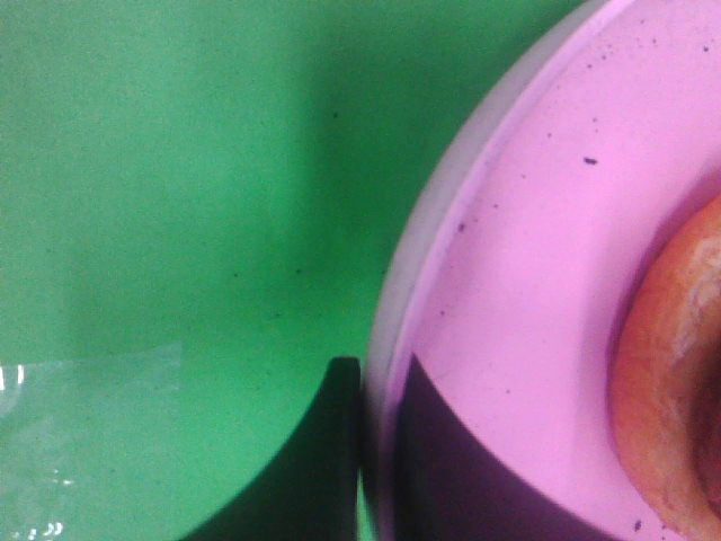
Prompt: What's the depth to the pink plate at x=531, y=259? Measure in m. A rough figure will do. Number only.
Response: 0.14

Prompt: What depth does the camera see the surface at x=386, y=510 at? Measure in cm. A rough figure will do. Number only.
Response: 9

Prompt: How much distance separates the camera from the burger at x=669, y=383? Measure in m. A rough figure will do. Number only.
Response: 0.14

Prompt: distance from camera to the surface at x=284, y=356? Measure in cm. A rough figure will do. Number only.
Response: 16

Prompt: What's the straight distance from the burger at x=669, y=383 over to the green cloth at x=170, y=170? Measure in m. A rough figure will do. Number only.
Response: 0.13

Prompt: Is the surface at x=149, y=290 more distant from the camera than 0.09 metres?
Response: Yes.

